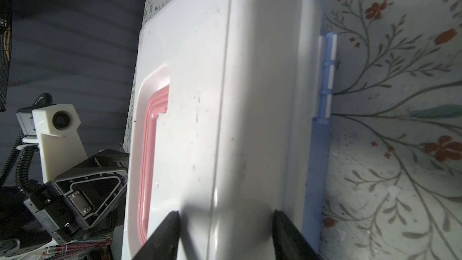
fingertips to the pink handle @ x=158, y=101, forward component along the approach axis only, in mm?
65
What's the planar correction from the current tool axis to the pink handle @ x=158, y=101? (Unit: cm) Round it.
left 5 and up 4
